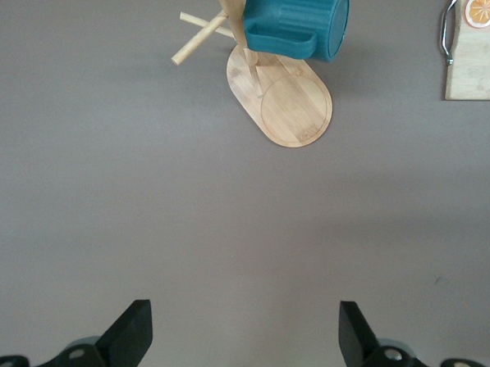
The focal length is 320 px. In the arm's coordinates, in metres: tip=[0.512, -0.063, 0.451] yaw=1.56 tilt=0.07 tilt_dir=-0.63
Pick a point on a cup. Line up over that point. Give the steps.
Cup: at (298, 29)
Where the gripper would land: (269, 198)
Offset right in the picture ≈ 0.042 m
Offset up in the picture ≈ 0.213 m
Picture right, in the arm's axes = (cos(yaw), sin(yaw)) = (cos(1.56), sin(1.56)) = (0.011, 1.000)
Picture up, in the arm's axes = (-sin(yaw), cos(yaw)) = (-1.000, 0.011)
Move = offset right * picture right + offset up * picture up = 0.042 * (0.011, 1.000) + 0.213 * (-1.000, 0.011) = (-0.213, 0.044) m
New position = tip + move = (0.512, -0.063) + (-0.213, 0.044) = (0.299, -0.019) m
Distance to move = sqrt((-0.213)^2 + 0.044^2) = 0.217 m
Lined up already (within 0.02 m)? 0.217 >= 0.02, so no
